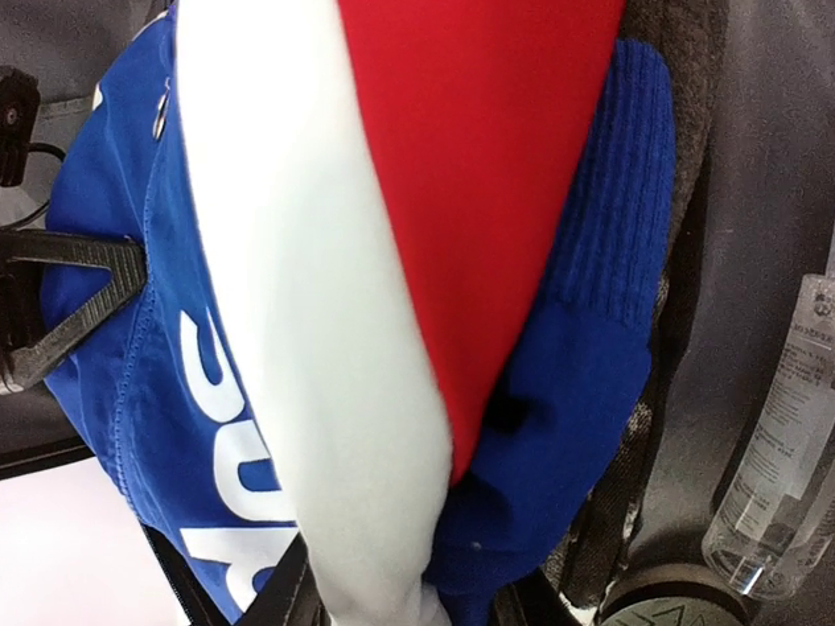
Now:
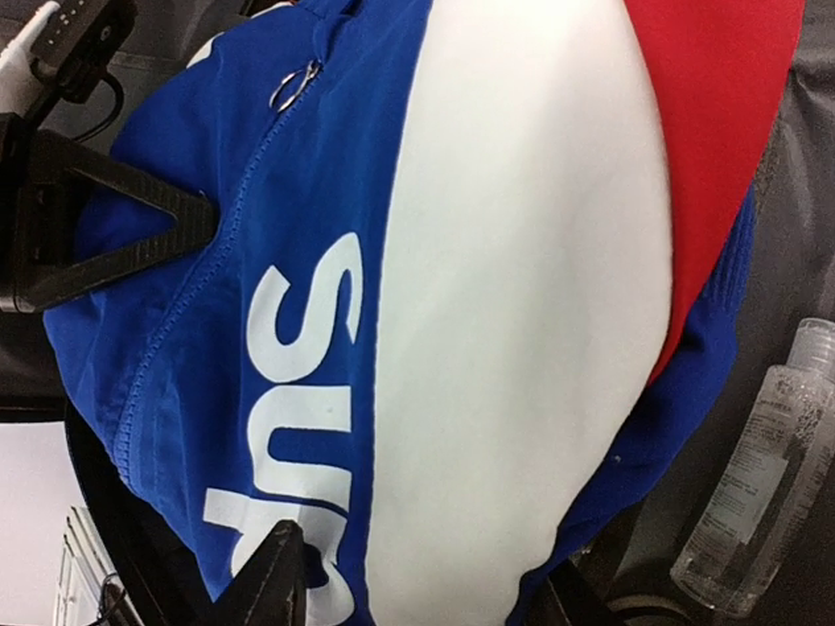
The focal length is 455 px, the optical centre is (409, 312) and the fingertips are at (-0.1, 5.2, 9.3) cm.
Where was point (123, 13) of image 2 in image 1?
[21, 92]
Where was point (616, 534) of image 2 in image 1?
[603, 520]
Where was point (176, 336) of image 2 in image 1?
[132, 390]
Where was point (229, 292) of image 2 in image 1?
[161, 339]
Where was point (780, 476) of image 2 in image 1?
[829, 425]
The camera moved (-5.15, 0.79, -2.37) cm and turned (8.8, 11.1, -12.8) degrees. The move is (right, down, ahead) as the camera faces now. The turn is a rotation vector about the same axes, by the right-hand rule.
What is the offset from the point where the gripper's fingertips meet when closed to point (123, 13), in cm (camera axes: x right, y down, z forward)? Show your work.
Match in image 1: (21, 92)
Lens distortion: too large to triangulate
Depth by eye: about 14.4 cm
Right of the camera: about -12.7 cm
Down from the camera: about -13.3 cm
From the fingertips = (right, down, depth) - fingertips = (-12.7, -13.3, 14.4) - (-0.1, 5.2, 9.3) = (-12.6, -18.5, 5.1) cm
Between the fingers? no
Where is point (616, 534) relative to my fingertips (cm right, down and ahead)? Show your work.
Match in image 1: (603, 520)
Lens distortion: too large to triangulate
Depth by eye: about 12.8 cm
Right of the camera: about 6.9 cm
Down from the camera: about 7.4 cm
From the fingertips = (right, down, depth) - fingertips = (6.9, 7.4, 12.8) - (-0.1, 5.2, 9.3) = (7.0, 2.2, 3.5) cm
Between the fingers? no
